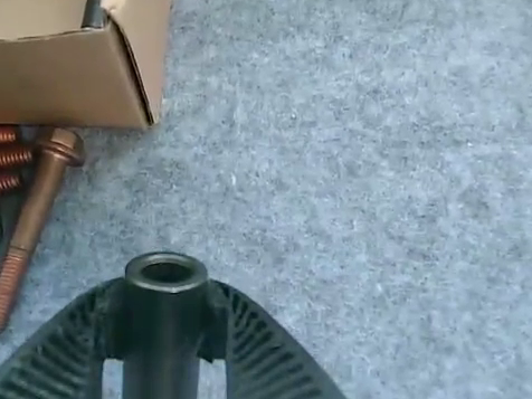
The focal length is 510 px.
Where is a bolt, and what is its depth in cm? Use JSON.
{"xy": [62, 145], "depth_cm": 17.8}
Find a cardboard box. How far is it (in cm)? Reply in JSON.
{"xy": [37, 67], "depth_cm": 15.2}
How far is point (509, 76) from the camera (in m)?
0.19
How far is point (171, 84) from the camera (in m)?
0.20
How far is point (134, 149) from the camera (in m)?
0.19
